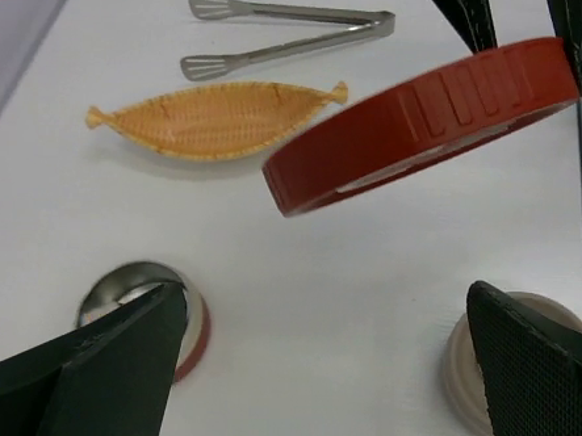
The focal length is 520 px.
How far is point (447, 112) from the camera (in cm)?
13.8
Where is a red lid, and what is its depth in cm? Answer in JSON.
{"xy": [493, 92], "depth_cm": 14.0}
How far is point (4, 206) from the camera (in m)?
0.583
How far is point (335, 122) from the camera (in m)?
0.147
